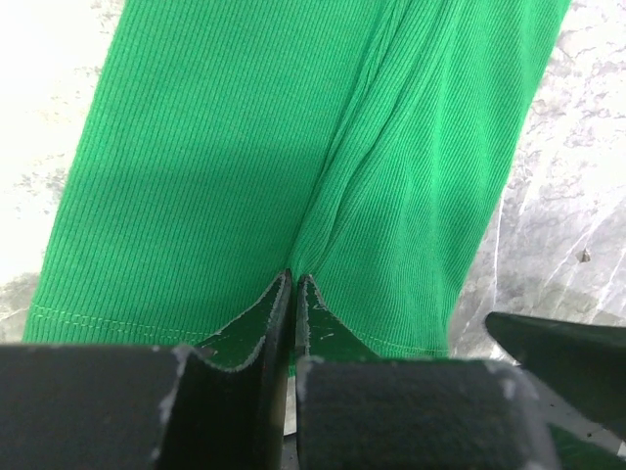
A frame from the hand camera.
> How far should you strafe to line up with the ribbed fabric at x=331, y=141, in cm?
My estimate is 1.3 cm to the right.
> How far should I advance the hand so its fingertips are level with the ribbed fabric, in cm?
About 4.2 cm along the axis.
